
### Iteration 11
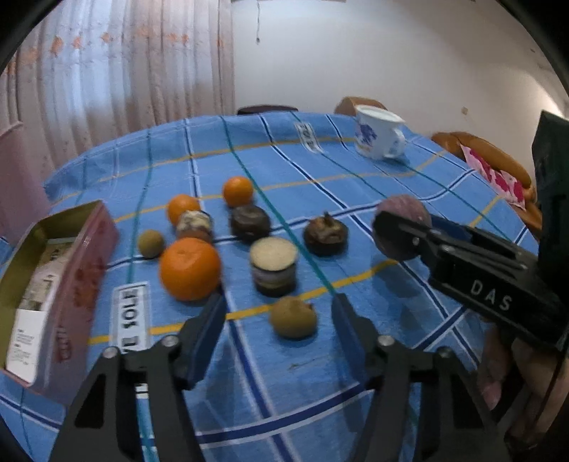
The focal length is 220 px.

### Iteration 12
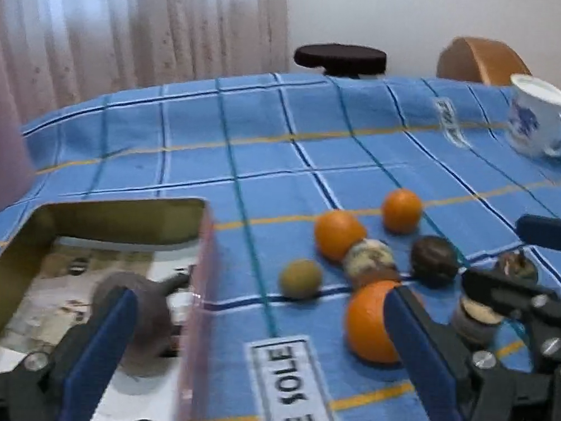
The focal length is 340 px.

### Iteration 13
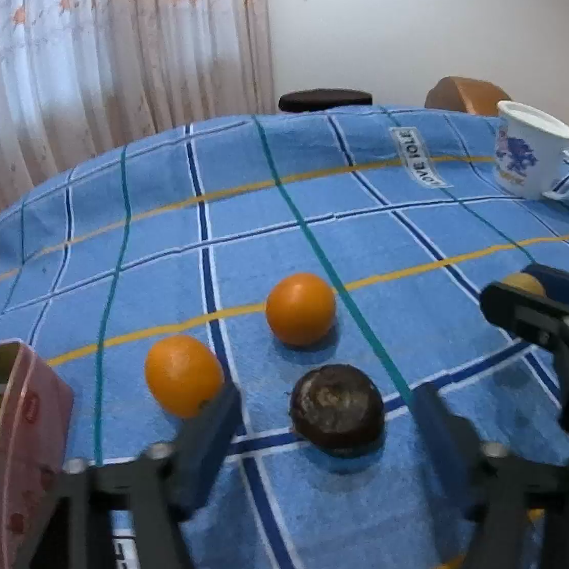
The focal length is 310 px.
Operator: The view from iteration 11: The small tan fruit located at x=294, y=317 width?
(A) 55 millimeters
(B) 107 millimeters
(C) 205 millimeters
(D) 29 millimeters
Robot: D
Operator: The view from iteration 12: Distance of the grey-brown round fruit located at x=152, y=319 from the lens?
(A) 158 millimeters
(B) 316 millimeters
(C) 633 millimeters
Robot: A
